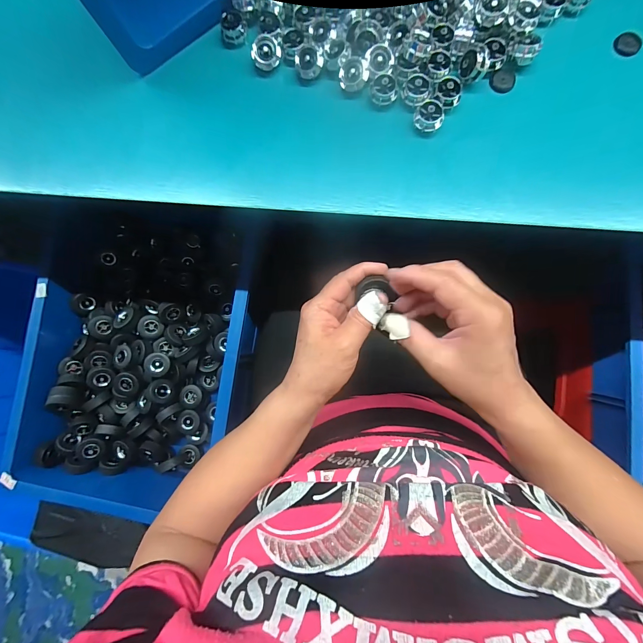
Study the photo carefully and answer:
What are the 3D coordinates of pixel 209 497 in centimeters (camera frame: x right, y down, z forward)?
(-10.2, 16.0, 28.5)

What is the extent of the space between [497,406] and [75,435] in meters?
0.576

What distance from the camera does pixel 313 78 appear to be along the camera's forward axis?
28.8 centimetres

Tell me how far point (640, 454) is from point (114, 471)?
2.418 feet

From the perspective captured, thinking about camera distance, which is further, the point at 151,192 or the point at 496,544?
the point at 151,192

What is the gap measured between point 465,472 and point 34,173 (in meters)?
0.471

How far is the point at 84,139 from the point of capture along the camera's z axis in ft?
0.999

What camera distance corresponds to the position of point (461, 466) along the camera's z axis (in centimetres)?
24.9

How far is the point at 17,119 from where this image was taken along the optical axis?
0.323 m

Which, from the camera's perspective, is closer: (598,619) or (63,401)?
(598,619)

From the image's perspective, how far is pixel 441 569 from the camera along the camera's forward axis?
0.576 ft

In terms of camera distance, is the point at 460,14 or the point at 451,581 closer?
the point at 451,581

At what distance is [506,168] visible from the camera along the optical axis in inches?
10.74

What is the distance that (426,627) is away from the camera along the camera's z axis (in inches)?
6.21

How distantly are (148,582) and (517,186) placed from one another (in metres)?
0.418

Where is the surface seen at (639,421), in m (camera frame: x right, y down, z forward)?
(0.414, 0.130, 0.407)

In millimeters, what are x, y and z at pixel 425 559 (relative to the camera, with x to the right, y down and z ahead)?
(60, 137, 180)

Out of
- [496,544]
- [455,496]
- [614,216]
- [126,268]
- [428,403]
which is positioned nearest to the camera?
[496,544]

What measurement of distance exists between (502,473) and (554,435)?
0.050 meters

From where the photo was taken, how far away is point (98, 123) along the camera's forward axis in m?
0.304

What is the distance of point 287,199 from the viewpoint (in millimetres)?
275

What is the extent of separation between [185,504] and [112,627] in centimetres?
9.6

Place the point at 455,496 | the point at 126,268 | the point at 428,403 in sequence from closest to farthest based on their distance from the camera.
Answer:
1. the point at 455,496
2. the point at 428,403
3. the point at 126,268
